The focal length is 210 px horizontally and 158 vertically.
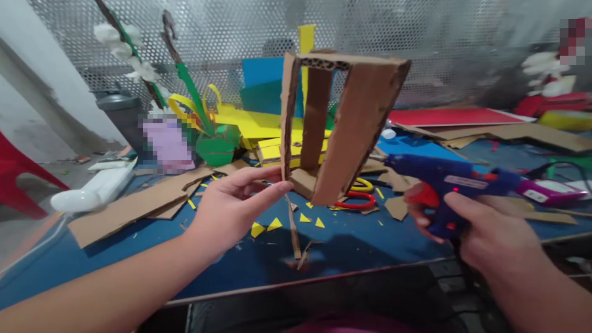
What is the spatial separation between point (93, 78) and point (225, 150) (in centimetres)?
35.8

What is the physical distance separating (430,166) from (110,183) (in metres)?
0.490

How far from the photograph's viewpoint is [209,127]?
0.408 m

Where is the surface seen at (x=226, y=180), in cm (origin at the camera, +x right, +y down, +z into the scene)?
(-8.2, 2.1, 23.5)

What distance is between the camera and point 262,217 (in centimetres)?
33.3

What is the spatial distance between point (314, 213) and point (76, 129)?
1.790 metres

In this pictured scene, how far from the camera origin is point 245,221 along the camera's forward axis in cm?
21.2

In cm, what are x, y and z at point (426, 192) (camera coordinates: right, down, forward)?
(12.1, 3.3, 21.1)

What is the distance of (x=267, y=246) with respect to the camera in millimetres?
281

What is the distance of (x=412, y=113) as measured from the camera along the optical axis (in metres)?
0.648

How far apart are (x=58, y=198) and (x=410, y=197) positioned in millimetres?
506

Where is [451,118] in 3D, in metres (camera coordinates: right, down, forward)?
(0.413, -0.169, 0.625)

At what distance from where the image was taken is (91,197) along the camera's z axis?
0.975 ft

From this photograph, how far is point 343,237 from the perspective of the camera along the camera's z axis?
303mm

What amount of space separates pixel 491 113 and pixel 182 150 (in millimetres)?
828

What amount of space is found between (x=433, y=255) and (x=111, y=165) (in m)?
0.622

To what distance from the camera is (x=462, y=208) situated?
7.36 inches

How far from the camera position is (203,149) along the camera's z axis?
422 millimetres
